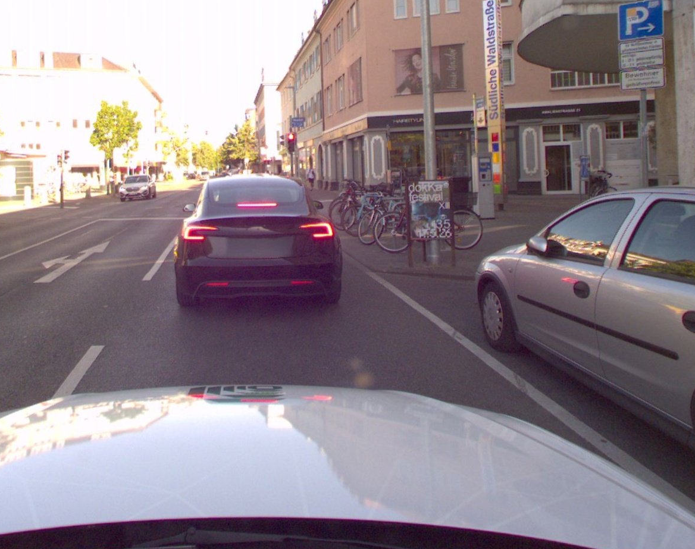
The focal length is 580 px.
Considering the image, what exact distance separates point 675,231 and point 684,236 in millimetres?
73

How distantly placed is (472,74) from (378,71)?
4068mm

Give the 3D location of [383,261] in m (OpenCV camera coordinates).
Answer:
(0.47, -0.24, 9.59)

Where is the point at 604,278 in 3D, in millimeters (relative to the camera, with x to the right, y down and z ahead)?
(1400, -19, 3729)

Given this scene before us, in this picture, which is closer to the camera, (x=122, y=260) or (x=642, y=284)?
(x=642, y=284)

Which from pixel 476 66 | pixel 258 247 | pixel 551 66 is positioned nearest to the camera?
pixel 258 247

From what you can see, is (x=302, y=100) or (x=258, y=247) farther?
(x=302, y=100)

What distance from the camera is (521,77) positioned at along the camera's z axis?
26.0m

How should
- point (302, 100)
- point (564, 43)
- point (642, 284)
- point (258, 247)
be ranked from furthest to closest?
point (302, 100), point (564, 43), point (258, 247), point (642, 284)

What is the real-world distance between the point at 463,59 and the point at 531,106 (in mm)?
3499

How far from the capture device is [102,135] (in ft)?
132

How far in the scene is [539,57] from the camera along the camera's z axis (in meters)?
13.2

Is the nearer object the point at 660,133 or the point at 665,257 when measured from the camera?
the point at 665,257

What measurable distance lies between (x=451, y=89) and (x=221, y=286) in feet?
75.6

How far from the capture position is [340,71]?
3258 centimetres

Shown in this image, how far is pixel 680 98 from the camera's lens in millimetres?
9349

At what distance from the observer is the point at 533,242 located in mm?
4445

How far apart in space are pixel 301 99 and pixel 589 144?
28.7m

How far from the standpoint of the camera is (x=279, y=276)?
586cm

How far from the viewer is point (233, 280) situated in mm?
5788

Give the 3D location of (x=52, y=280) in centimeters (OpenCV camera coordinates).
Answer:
(-424, 14, 773)

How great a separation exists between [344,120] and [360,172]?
4.00 metres

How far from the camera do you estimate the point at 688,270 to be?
3.42 metres
